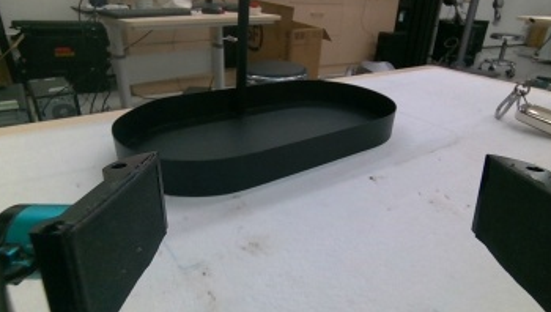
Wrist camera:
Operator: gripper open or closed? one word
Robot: open
Operator: Estimate how far the tray at x=255, y=139 lies from the fob at x=550, y=122 in the physical scene. Answer in inches.
Robot: 13.6
Operator: Report the depth value at the tray at x=255, y=139. Answer in inches.
Robot: 13.7
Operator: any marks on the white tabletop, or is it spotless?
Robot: a few brownish smudges
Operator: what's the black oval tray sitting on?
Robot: the white-topped table
Operator: The fob at x=550, y=122: less than 40 inches from camera? (yes/no)
Robot: Yes.
